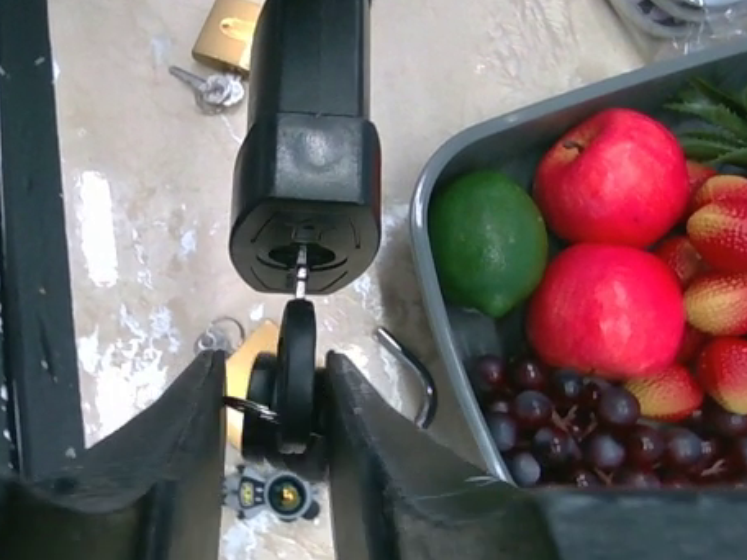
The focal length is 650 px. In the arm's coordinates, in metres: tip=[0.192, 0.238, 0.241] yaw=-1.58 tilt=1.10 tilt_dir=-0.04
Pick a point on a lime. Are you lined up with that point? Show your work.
Lime: at (487, 228)
Going straight down, the gripper lands at: (277, 365)
Error right in the image ~ 0.114 m
Error up in the image ~ 0.087 m
Image right, in the arm's axes = (cos(yaw), sin(yaw)) = (cos(-1.58), sin(-1.58)) = (-0.009, -1.000)
Image up, in the arm's axes = (-sin(yaw), cos(yaw)) = (1.000, -0.009)
Move = error right * image right + error up * image up = 0.114 * (-0.009, -1.000) + 0.087 * (1.000, -0.009) = (0.086, -0.115) m
Target = tip + move = (0.192, 0.238) + (0.086, -0.115) = (0.278, 0.123) m
Distance to move = sqrt(0.086**2 + (-0.115)**2) = 0.144 m
Lined up (within 0.02 m)? 0.144 >= 0.02, so no
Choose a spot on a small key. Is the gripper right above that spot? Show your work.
Small key: at (217, 94)
Going straight down, the gripper lands at: (277, 365)
Error right in the image ~ -0.030 m
Error up in the image ~ 0.193 m
Image right, in the arm's axes = (cos(yaw), sin(yaw)) = (cos(-1.58), sin(-1.58)) = (-0.009, -1.000)
Image up, in the arm's axes = (-sin(yaw), cos(yaw)) = (1.000, -0.009)
Move = error right * image right + error up * image up = -0.030 * (-0.009, -1.000) + 0.193 * (1.000, -0.009) = (0.193, 0.028) m
Target = tip + move = (0.192, 0.238) + (0.193, 0.028) = (0.385, 0.266) m
Distance to move = sqrt(0.193**2 + 0.028**2) = 0.195 m
Lined up (within 0.02 m)? 0.195 >= 0.02, so no
